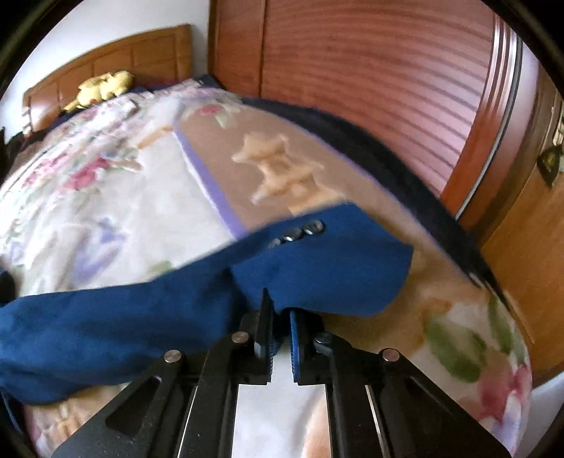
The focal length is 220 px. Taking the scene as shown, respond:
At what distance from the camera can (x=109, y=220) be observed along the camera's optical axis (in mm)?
187

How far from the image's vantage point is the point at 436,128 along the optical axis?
0.227m

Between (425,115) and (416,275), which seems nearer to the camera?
(416,275)

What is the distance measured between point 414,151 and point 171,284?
1.191ft

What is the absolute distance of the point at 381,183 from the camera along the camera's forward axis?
18.4 cm

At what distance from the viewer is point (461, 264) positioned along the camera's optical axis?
0.407 ft

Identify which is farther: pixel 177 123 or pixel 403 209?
pixel 177 123

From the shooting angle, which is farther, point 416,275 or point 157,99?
point 157,99

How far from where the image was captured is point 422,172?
281 millimetres

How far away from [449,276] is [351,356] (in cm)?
10.9

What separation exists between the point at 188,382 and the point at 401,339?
0.108m

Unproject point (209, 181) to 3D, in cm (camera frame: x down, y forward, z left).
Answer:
(-6.0, 20.7, 7.1)

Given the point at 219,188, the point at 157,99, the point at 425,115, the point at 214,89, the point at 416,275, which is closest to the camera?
the point at 416,275

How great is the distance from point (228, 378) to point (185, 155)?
265mm

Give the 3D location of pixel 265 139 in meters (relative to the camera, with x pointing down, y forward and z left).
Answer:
(-0.118, 0.235, 0.017)

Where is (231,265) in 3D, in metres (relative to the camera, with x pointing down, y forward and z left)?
(0.015, 0.129, 0.029)

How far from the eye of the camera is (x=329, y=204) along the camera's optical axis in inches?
6.77

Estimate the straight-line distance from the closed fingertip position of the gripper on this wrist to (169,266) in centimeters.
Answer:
8.9

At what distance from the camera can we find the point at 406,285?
0.392ft

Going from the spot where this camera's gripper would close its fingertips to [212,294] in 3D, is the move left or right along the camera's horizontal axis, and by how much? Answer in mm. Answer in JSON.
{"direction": "left", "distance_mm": 40}

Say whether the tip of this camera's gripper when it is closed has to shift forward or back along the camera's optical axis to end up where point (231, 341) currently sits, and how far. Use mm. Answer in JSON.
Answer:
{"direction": "back", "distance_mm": 56}

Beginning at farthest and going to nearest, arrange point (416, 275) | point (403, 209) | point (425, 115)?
1. point (425, 115)
2. point (403, 209)
3. point (416, 275)

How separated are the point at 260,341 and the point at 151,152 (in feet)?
1.084

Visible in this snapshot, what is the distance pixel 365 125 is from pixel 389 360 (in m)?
0.395

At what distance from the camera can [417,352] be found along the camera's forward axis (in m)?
0.093

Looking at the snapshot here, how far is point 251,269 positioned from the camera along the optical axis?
0.121 metres

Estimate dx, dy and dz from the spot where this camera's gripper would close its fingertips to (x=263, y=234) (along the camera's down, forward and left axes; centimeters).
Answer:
(-4.1, 1.3, 1.3)
